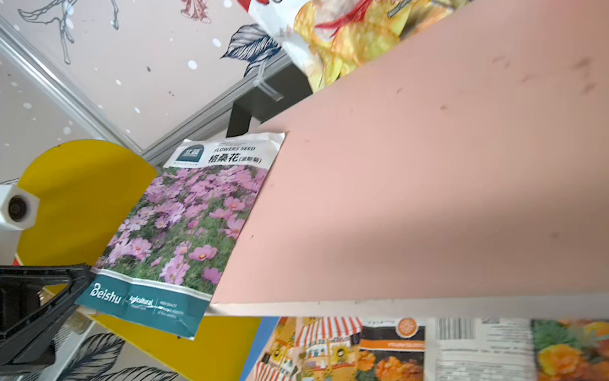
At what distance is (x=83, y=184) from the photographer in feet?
1.272

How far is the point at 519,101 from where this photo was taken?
153mm

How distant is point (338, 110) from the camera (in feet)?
0.844

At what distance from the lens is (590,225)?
4.11 inches

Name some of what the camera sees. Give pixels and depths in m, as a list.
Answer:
- seed bag (179, 233): 0.242 m

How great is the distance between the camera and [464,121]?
166mm

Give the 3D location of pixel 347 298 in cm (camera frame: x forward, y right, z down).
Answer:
(13.7, 1.6, 4.1)

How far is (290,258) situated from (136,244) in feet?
0.460

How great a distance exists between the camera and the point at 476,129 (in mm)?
157

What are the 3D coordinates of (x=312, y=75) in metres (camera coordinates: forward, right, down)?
(0.370, 0.006, -0.113)

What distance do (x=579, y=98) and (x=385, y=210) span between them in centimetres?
7.6

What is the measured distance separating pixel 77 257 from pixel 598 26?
18.07 inches

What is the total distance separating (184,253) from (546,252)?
19.6cm

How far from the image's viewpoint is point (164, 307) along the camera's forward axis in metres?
0.202

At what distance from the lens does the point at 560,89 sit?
144 mm

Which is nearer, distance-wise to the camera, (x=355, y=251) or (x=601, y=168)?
(x=601, y=168)

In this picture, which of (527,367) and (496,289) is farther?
(527,367)

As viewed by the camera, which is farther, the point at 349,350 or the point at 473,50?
the point at 349,350
